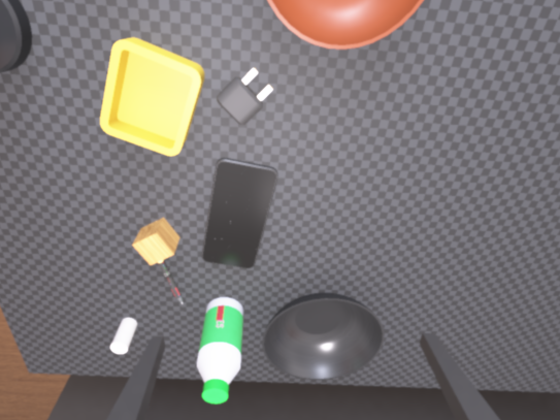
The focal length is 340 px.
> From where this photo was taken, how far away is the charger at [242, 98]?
34.2 centimetres
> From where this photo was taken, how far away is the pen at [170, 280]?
47.4 centimetres
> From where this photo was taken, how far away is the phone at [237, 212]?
42.3 centimetres
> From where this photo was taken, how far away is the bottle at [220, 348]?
43.2 centimetres
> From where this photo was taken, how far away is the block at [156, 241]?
40.6 centimetres
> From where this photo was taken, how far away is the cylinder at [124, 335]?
49.2 centimetres
